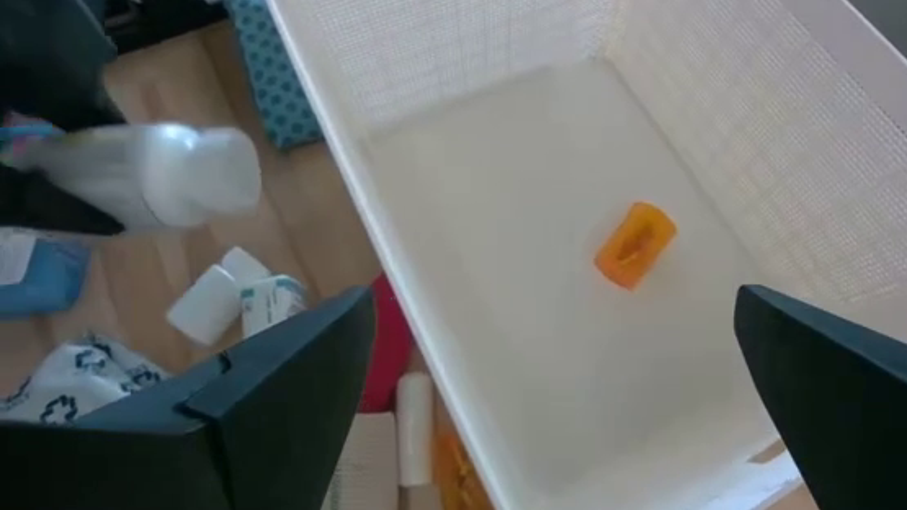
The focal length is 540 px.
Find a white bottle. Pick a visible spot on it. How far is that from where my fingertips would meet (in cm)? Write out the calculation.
Where the fingertips would meet: at (571, 316), depth ~ 10.9 cm
White bottle: at (169, 175), depth ~ 28.7 cm
Ahead = object depth - fingertip depth = 28.7 - 10.9 = 17.8 cm
Right of the fingertips ~ -20.1 cm
Down from the fingertips ~ -4.6 cm
Total distance = sqrt(ahead**2 + right**2 + down**2) = sqrt(17.8**2 + (-20.1)**2 + (-4.6)**2) = 27.2 cm
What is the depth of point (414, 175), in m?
0.474
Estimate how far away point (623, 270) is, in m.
0.429
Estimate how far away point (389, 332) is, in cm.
39.7
